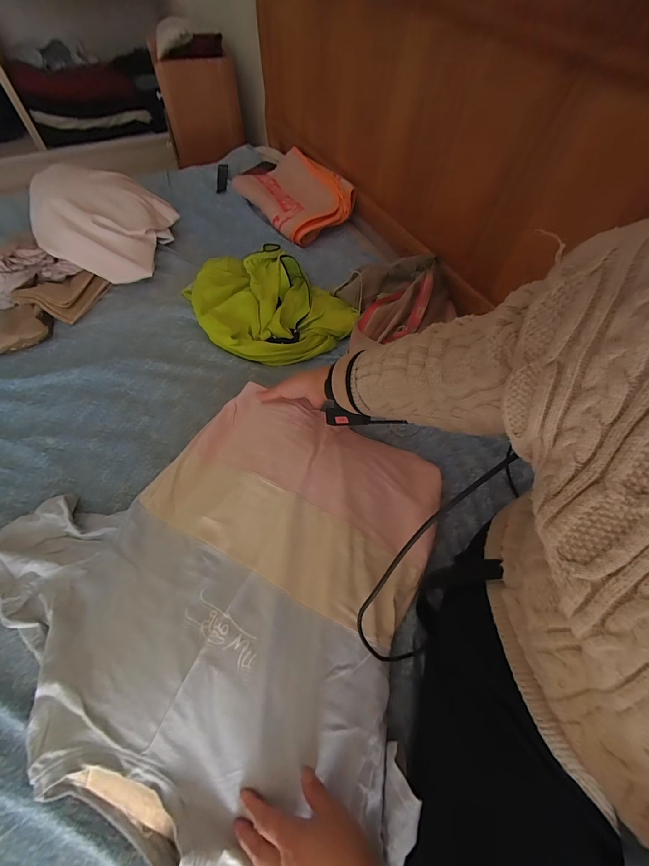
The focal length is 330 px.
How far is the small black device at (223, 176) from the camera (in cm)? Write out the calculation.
Endpoints: (223, 163), (221, 193)
Physical span ~ 10.3 cm
Span in the image = sqrt((223 - 221)**2 + (193 - 163)**2) = 30 px
Depth = focal length * physical span / span in the image = 330 * 10.3 / 30 = 113.3 cm
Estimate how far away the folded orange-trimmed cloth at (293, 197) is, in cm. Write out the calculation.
Endpoints: (235, 176), (307, 245)
Physical span ~ 29.3 cm
Span in the image = sqrt((307 - 235)**2 + (245 - 176)**2) = 100 px
Depth = focal length * physical span / span in the image = 330 * 29.3 / 100 = 96.7 cm
